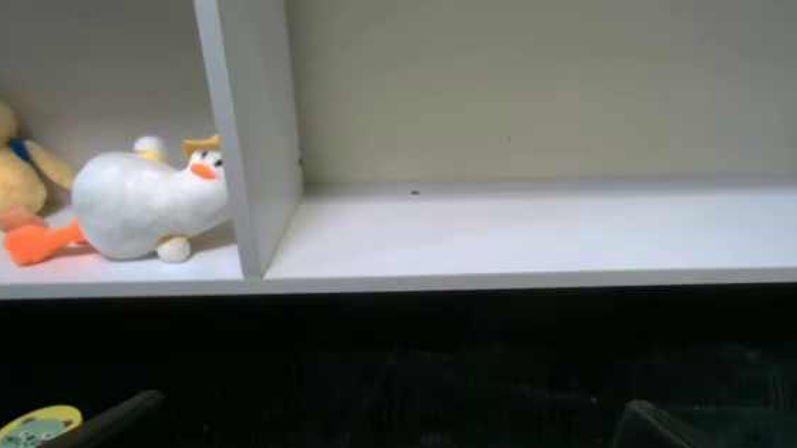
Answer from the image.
**Question:** Is the fingertip distance to the white plush duck at (155, 206) shorter than 200 millimetres? Answer yes or no.
**Answer:** No

**Question:** Fingertips to the small rattle drum at (27, 435): how far? A rough figure will do. Tell me briefly.
**Answer:** roughly 311 millimetres

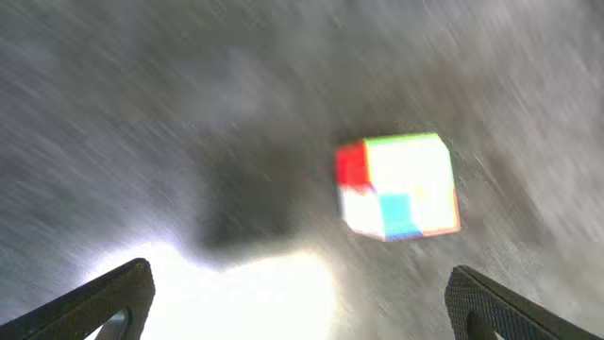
**Question:** Fingertips to the cube at (398, 185): how far? A rough figure will do. Tell me briefly.
**Answer:** roughly 100 millimetres

